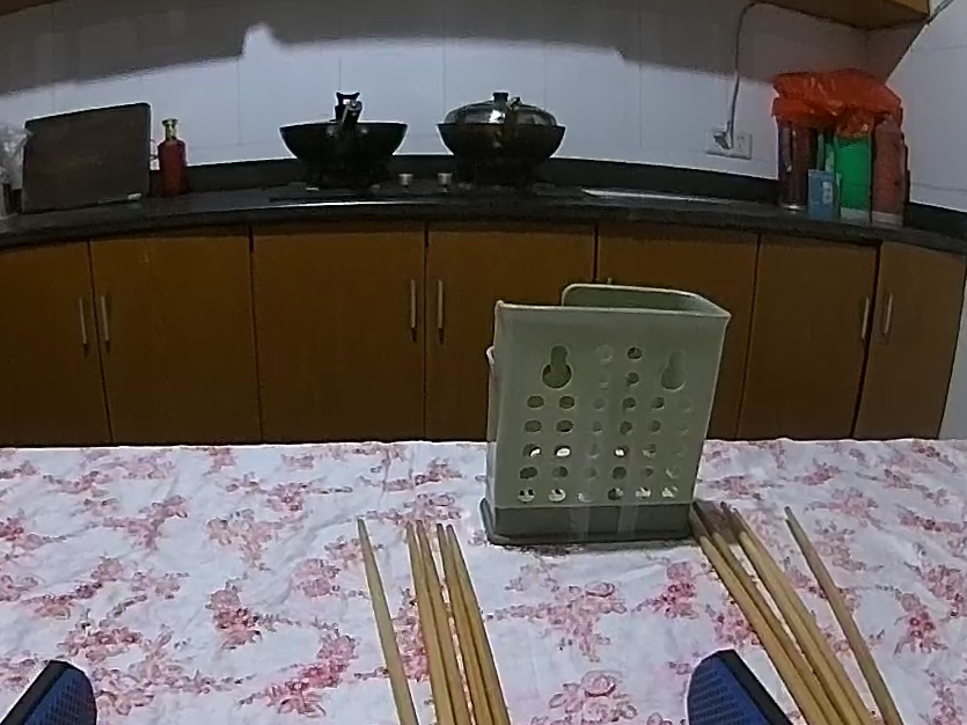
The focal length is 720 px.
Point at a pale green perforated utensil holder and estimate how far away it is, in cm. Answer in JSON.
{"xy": [605, 419], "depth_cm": 38.7}
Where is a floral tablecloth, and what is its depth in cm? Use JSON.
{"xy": [188, 610], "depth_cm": 35.3}
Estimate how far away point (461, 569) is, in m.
0.39
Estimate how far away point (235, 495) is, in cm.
47.7
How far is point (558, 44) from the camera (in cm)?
179.7
